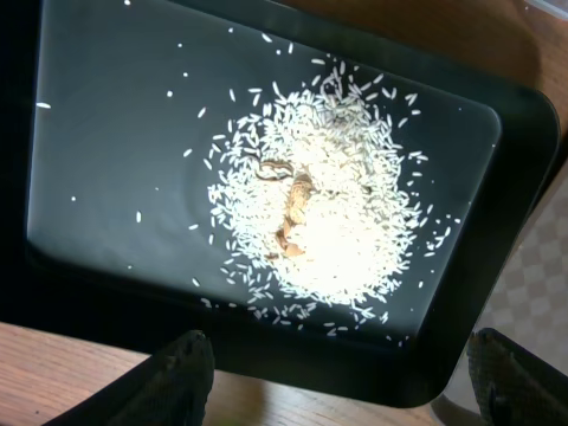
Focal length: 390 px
**Question:** Is the separation between the black tray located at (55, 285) and the tool tip below 14 in? Write 1 for yes and 0 for no.
**Answer:** 1

